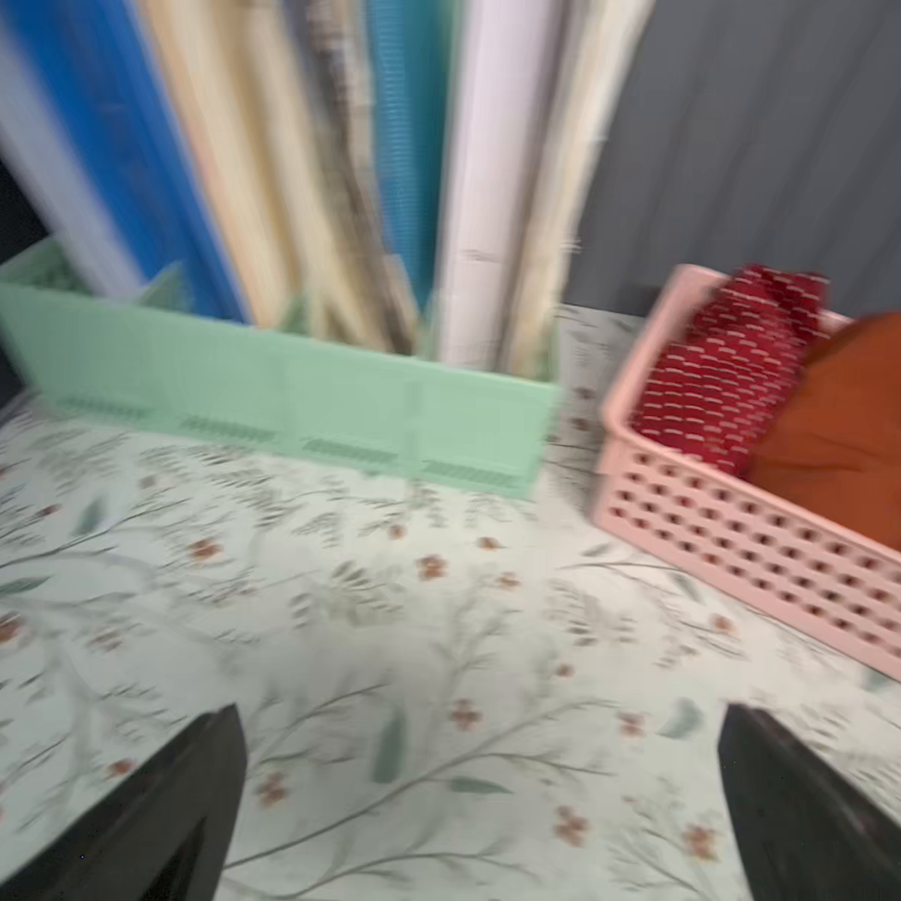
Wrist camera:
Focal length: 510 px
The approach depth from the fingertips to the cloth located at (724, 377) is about 0.257 metres.
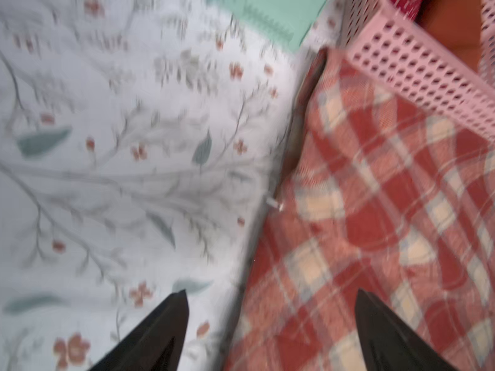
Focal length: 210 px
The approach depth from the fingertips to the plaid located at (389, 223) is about 0.135 metres.
